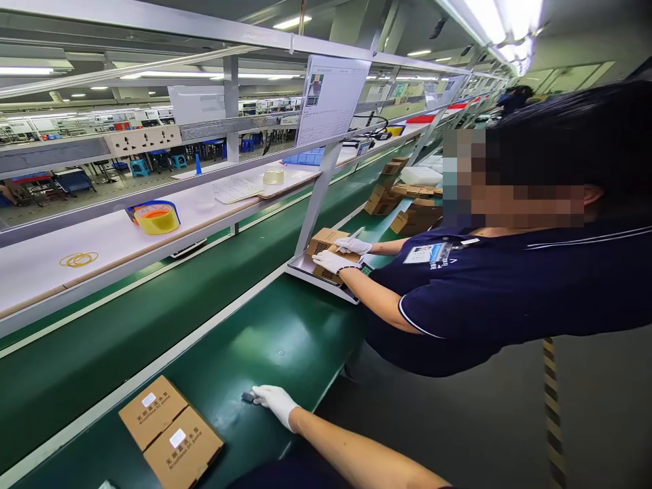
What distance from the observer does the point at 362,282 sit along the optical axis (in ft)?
2.48

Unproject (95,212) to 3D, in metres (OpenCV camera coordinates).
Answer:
(-0.262, -0.054, 0.172)

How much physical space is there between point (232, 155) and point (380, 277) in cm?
86.5

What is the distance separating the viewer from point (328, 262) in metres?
0.89

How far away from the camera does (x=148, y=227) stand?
35.8 cm

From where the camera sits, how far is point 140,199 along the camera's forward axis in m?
0.23

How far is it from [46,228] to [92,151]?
0.29 meters

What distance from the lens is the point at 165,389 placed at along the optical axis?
435 mm

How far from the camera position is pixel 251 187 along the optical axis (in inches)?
25.37

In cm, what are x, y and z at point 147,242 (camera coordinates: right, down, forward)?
(-38.2, -0.5, 38.4)

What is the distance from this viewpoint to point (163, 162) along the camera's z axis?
14.016 ft

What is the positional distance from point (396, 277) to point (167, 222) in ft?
2.09

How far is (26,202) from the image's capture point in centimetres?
206.1

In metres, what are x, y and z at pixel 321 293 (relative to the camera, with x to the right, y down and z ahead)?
(-0.021, 0.280, 1.037)

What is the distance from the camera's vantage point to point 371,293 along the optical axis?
725 millimetres
